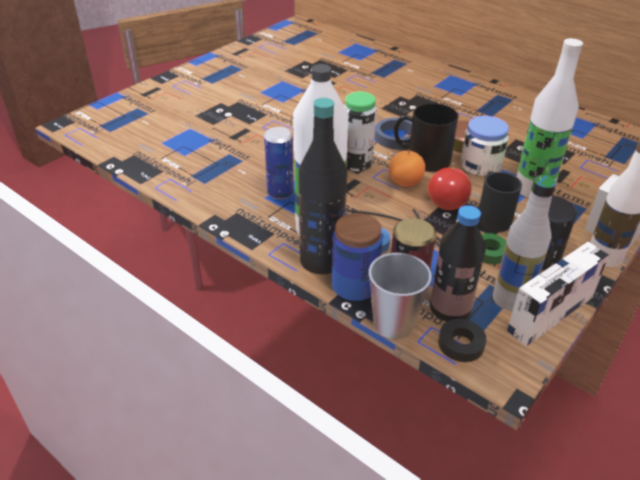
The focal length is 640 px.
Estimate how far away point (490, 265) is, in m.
1.097
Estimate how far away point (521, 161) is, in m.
1.233
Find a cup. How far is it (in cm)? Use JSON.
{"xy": [397, 279], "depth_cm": 98.1}
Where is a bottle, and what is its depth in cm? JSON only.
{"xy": [551, 121], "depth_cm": 113.8}
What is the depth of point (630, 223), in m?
1.035
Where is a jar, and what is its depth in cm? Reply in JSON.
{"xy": [484, 145], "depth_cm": 125.0}
